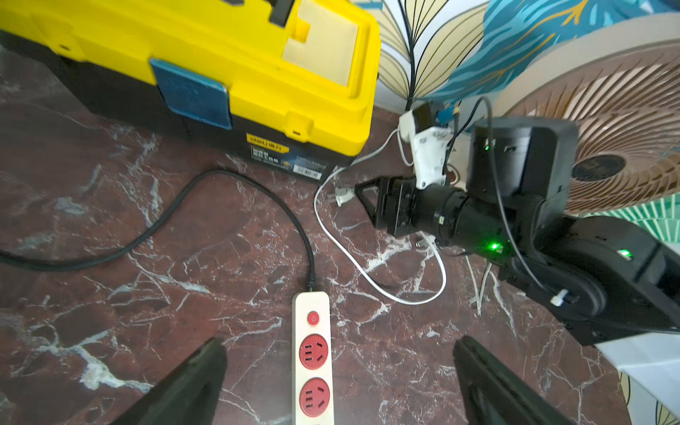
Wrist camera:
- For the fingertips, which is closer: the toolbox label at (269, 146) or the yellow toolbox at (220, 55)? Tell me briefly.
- The nearer one: the yellow toolbox.
